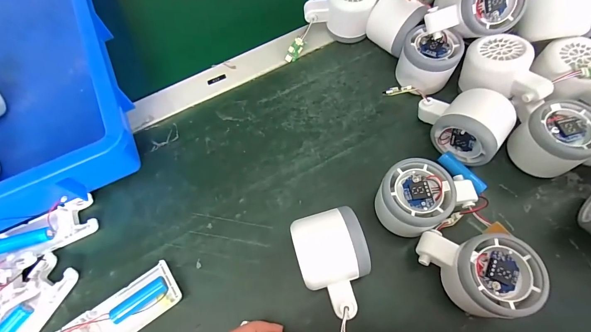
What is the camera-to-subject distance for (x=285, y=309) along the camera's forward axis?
279mm

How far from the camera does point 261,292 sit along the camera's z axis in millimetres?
285

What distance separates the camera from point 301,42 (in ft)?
1.254

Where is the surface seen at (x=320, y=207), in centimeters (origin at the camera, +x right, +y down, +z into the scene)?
(2.5, 4.2, 31.3)

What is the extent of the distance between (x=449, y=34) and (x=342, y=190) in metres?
0.198

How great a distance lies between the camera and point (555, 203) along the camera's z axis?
30.0cm

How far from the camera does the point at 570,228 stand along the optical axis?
0.940 ft

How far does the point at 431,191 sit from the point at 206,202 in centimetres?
21.5

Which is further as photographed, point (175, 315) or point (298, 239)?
point (175, 315)

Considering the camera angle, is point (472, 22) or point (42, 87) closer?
point (472, 22)

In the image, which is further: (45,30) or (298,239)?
(45,30)

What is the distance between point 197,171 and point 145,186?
5.6 cm

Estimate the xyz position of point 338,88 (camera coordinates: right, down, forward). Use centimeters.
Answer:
(5.1, -9.2, 37.1)

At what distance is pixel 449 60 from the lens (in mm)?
320

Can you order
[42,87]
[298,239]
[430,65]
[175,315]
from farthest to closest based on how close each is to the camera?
[42,87], [430,65], [175,315], [298,239]

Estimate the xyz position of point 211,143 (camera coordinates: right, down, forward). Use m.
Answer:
(-0.093, -0.025, 0.349)

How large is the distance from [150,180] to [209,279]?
124 millimetres

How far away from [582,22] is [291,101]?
11.76 inches

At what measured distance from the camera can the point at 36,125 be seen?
37.3cm

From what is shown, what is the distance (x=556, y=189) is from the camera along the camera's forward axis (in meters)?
0.305

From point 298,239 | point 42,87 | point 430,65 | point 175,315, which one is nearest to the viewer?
point 298,239

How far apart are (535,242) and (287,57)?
322 millimetres

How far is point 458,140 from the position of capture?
0.982ft
